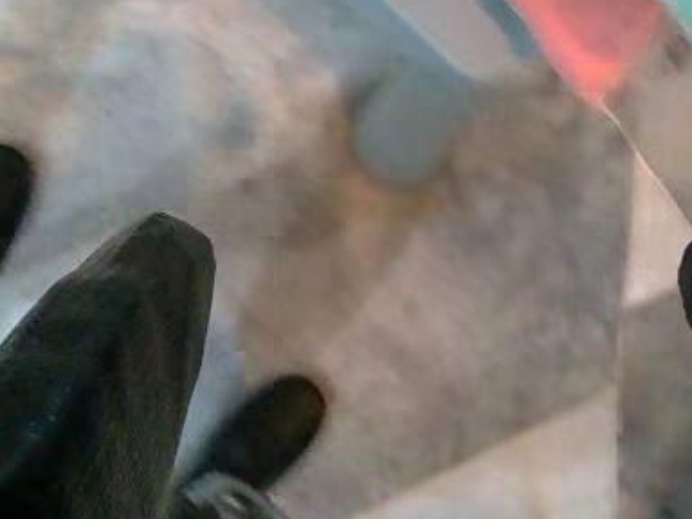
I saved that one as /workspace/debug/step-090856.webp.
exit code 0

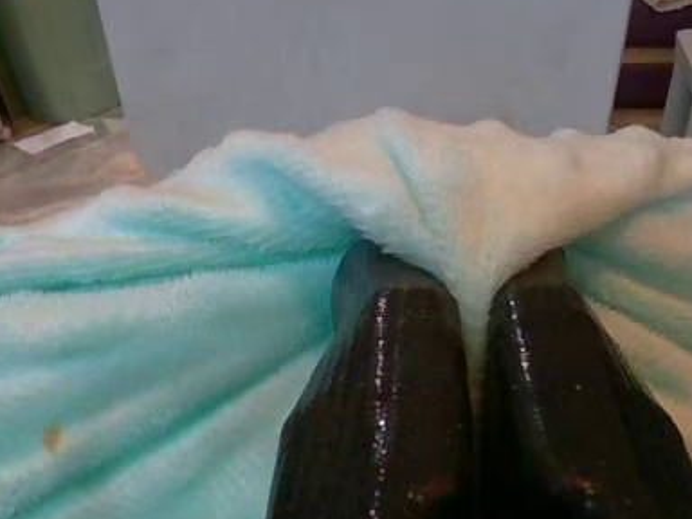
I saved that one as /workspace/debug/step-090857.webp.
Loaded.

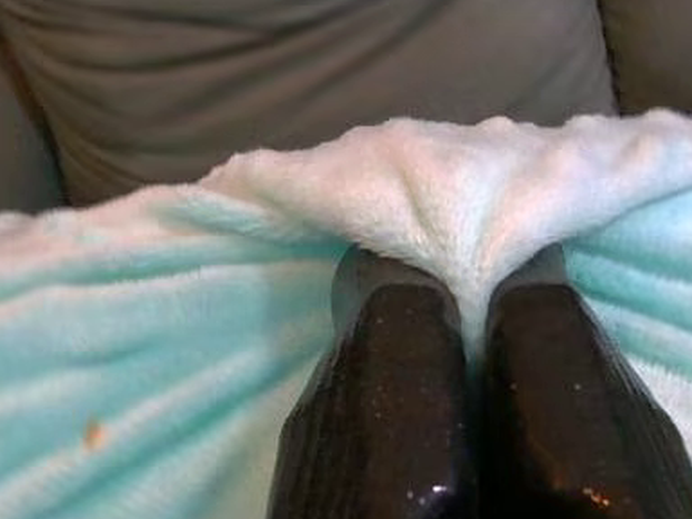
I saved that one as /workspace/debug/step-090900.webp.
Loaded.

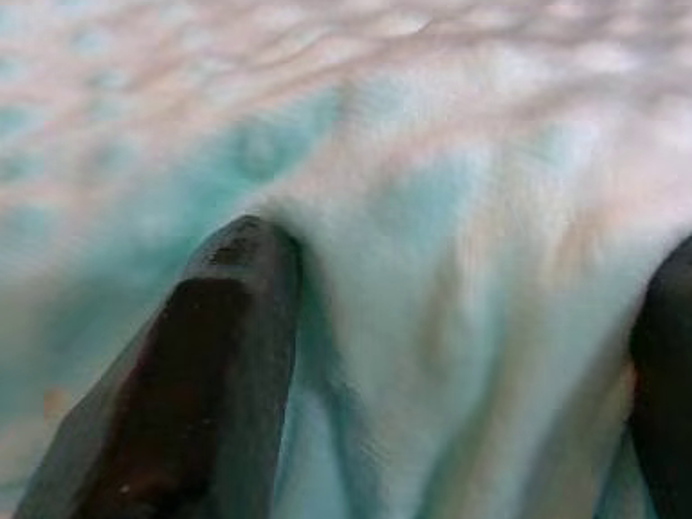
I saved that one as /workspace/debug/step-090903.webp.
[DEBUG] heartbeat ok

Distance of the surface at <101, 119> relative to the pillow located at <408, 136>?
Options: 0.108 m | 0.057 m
0.057 m
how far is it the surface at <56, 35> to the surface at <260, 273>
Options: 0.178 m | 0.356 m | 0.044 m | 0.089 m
0.089 m
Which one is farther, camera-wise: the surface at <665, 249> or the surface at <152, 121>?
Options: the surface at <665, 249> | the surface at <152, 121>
the surface at <152, 121>
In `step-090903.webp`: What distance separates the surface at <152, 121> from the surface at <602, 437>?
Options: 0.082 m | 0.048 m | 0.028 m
0.082 m
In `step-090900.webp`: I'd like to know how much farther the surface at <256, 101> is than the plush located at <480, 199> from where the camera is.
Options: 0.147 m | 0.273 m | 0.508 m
0.508 m
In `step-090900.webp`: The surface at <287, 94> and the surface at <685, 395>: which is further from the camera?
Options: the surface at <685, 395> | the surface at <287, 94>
the surface at <287, 94>
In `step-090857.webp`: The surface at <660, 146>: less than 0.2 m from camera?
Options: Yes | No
Yes
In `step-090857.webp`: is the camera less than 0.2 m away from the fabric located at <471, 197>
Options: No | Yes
Yes
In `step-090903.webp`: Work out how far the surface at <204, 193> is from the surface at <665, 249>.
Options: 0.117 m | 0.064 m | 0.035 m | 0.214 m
0.064 m
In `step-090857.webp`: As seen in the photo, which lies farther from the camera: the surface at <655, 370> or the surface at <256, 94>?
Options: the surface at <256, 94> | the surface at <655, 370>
the surface at <256, 94>
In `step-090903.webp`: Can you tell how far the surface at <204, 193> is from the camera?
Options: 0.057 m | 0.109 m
0.109 m
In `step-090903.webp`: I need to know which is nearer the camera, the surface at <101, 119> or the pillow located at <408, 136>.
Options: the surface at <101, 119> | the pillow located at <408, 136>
the pillow located at <408, 136>
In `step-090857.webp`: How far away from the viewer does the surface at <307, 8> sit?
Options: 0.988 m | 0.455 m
0.455 m
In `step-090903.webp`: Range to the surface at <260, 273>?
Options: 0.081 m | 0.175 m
0.081 m
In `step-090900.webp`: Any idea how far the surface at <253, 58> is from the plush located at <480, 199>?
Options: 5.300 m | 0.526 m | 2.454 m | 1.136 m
0.526 m
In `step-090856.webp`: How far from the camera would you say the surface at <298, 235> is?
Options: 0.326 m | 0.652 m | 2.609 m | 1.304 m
0.652 m
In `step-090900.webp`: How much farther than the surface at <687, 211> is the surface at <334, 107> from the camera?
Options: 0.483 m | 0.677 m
0.483 m
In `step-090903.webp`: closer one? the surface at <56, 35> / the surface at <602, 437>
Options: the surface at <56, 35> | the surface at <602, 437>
the surface at <602, 437>
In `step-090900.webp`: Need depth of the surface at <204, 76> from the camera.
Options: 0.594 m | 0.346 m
0.594 m
